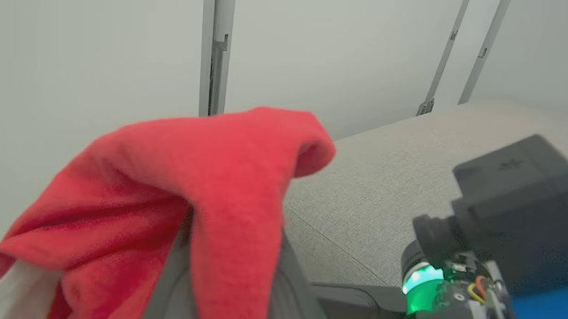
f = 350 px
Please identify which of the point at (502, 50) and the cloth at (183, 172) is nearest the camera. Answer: the cloth at (183, 172)
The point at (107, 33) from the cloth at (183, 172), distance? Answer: about 60.0 centimeters
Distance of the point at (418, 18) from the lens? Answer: about 122.4 centimeters
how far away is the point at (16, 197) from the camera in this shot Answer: about 56.4 centimeters
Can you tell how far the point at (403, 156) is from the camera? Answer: about 64.8 centimeters
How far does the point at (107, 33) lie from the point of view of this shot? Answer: about 56.4 centimeters
